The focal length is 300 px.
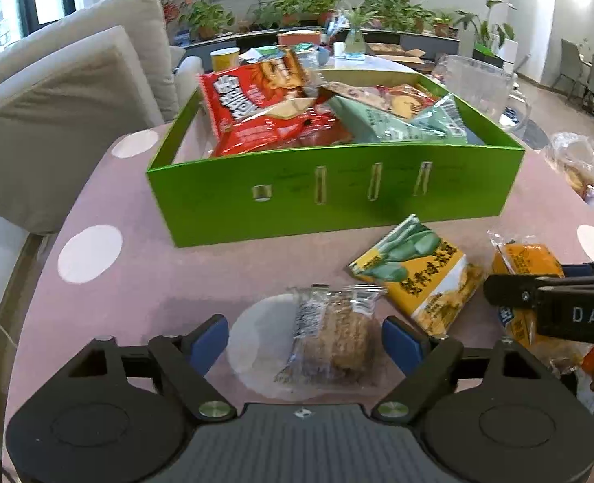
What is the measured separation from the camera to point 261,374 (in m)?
0.155

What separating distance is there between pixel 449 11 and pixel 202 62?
91.04 inches

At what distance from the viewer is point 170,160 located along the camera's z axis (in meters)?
0.217

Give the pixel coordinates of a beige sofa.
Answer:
[59, 98]

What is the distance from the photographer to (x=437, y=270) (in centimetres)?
17.6

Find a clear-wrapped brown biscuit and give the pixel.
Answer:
(332, 335)

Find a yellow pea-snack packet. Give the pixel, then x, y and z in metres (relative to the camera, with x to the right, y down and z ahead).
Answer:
(417, 274), at (0.074, 0.020, 0.177)

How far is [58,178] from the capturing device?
0.507m

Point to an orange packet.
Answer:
(523, 261)

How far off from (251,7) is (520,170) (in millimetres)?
2483

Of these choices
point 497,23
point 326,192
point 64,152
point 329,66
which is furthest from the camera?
point 497,23

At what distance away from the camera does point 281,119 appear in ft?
0.697

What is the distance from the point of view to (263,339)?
170mm

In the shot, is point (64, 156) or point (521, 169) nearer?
point (521, 169)

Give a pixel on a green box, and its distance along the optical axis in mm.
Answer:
[336,196], 207 mm

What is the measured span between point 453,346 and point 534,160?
1.216ft

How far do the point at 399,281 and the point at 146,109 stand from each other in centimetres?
51.4

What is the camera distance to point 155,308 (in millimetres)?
187

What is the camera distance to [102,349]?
79 millimetres

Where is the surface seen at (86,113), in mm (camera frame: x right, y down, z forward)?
(-357, -219, 393)

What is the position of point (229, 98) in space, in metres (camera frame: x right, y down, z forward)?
(-0.068, -0.143, 0.276)

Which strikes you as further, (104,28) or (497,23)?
(497,23)
